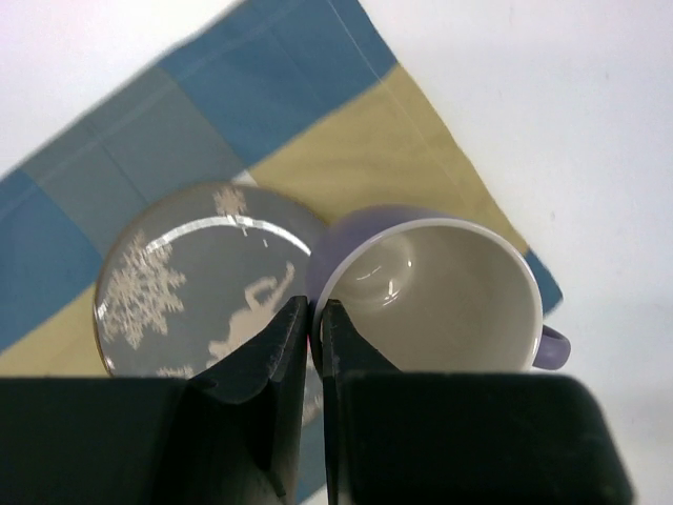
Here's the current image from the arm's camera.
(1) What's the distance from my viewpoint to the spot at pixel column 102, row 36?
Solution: 12.7in.
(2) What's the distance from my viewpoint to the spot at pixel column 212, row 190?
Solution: 12.8in.
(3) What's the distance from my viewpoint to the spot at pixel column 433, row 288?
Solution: 8.0in.
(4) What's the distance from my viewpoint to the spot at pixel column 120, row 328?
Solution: 12.9in.
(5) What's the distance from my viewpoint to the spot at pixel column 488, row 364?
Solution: 6.5in.
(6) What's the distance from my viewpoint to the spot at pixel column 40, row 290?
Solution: 13.1in.
